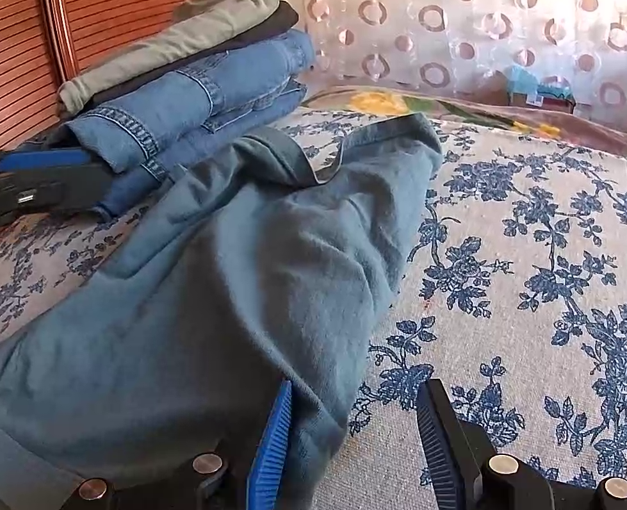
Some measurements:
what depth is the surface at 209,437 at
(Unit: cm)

13.5 cm

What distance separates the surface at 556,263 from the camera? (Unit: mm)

192 mm

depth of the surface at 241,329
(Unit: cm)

16.1 cm

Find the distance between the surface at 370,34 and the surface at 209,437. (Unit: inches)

78.6 in

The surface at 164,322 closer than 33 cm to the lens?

Yes

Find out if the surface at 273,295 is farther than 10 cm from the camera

Yes

